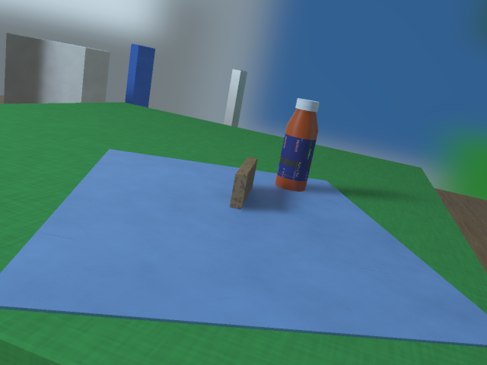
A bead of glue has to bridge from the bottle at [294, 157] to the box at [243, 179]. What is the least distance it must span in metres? roughly 0.045 metres
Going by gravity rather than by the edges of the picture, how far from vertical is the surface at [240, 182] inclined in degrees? roughly 0 degrees
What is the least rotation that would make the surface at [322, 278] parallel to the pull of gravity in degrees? roughly 90 degrees
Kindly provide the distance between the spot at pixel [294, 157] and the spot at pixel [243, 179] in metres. roughly 0.139 metres
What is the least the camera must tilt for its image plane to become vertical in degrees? roughly 14 degrees
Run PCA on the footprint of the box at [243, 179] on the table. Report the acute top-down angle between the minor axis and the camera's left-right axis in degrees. roughly 5 degrees
